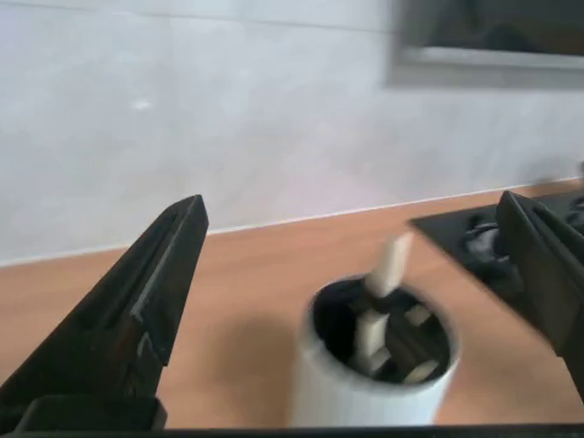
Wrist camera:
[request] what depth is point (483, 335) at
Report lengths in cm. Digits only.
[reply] 65.5
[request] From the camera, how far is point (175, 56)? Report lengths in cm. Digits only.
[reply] 65.4
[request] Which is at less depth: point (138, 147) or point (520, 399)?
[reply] point (520, 399)
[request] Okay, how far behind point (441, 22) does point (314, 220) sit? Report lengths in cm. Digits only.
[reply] 21.0
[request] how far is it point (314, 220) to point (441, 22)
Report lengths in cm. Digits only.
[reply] 47.7
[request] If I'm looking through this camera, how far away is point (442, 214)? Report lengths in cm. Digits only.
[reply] 97.4
